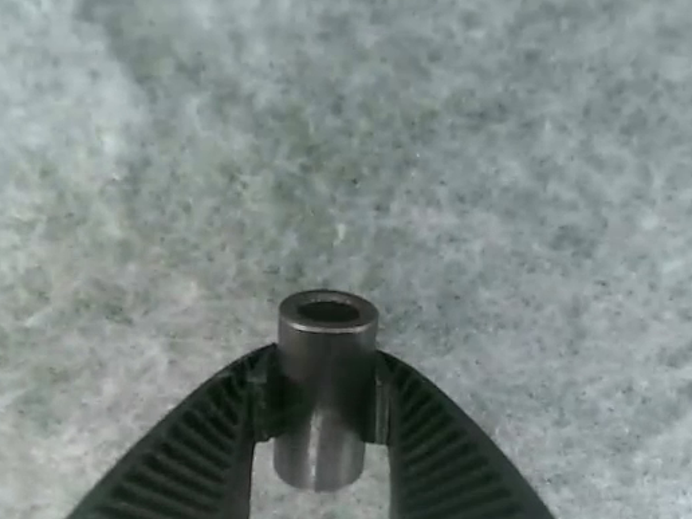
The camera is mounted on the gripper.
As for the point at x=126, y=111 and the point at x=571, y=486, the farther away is the point at x=571, y=486.
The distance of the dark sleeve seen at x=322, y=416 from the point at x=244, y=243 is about 40 mm.
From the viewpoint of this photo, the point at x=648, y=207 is 124 mm away.
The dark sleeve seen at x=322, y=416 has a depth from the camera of 113 mm.
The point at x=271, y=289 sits 131 mm from the camera.
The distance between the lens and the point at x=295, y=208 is 125 mm.
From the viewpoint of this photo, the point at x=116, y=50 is 117 mm away.
